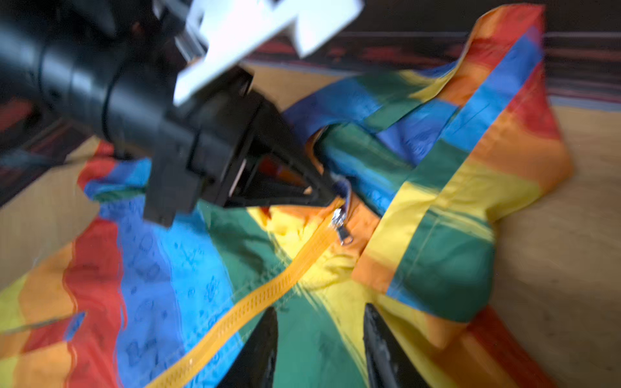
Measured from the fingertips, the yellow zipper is 9.5 cm away.
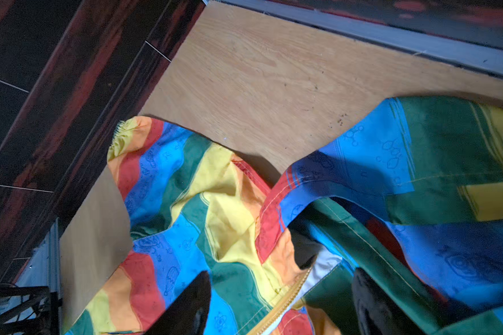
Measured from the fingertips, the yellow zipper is 11.8 cm away.
